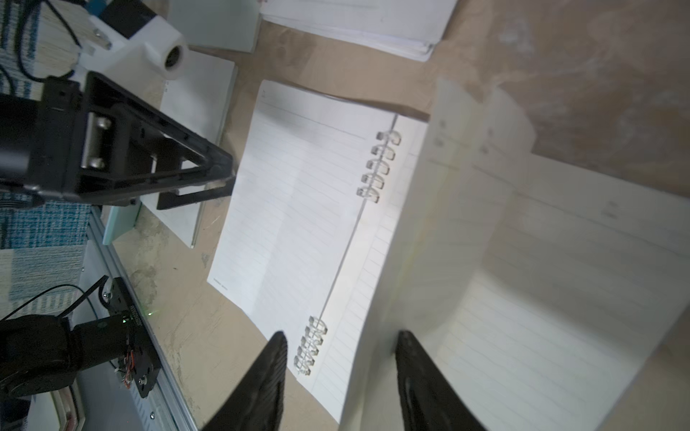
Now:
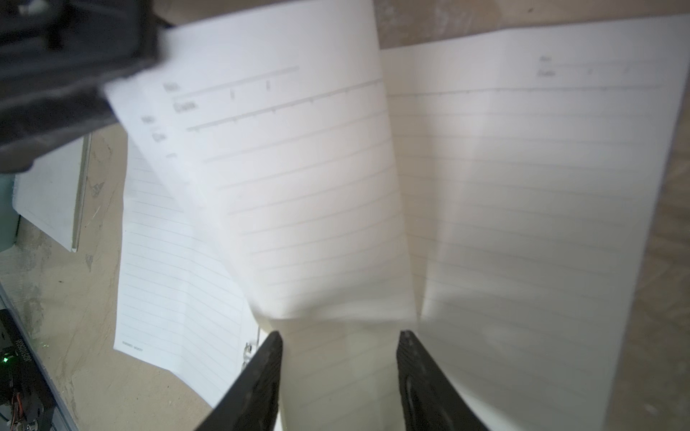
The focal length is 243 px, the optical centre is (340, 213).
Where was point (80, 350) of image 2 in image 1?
[189, 329]
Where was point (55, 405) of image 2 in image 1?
[160, 367]
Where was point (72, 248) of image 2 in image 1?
[191, 245]
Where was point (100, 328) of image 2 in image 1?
[211, 317]
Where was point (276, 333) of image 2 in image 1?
on the gripper
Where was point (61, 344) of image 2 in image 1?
[171, 320]
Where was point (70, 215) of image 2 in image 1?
[192, 217]
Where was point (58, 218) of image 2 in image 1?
[180, 217]
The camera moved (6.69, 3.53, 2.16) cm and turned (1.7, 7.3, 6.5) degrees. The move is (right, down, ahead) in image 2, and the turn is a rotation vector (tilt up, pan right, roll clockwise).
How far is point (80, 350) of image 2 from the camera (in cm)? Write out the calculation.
Match in image 1: (189, 329)
Lens distortion: small, but non-square pixels can throw off triangulation
Estimated depth ≈ 26.7 cm
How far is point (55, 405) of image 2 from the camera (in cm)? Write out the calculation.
Match in image 1: (160, 367)
Lens distortion: small, but non-square pixels can throw off triangulation
Estimated depth ≈ 30.1 cm
